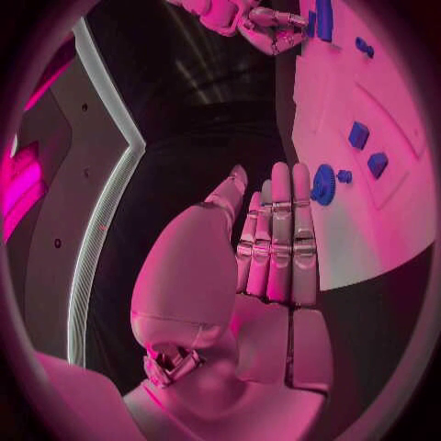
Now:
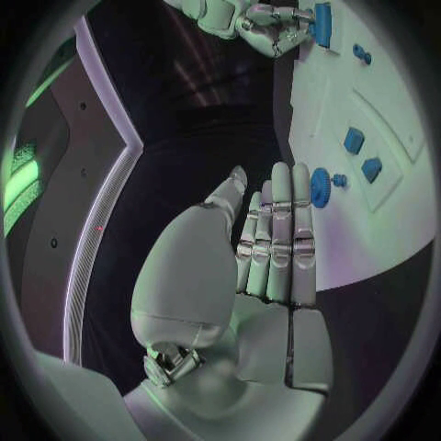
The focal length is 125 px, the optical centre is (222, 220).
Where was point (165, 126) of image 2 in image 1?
[167, 125]
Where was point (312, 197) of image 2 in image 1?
[317, 194]
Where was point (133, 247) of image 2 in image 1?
[136, 246]
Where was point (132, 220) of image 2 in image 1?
[135, 220]
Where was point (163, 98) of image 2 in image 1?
[164, 97]
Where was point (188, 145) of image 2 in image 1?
[190, 144]
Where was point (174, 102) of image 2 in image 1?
[175, 101]
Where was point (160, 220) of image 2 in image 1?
[163, 219]
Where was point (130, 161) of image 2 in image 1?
[133, 160]
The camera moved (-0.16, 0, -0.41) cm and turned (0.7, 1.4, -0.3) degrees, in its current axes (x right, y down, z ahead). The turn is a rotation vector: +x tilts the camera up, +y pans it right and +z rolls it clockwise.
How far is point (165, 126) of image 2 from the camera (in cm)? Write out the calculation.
Same point in image 1: (167, 125)
Lens distortion: too large to triangulate
Depth by eye ≈ 112.5 cm
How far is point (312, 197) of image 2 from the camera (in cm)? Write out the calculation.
Same point in image 1: (317, 194)
Lens distortion: too large to triangulate
Depth by eye ≈ 19.3 cm
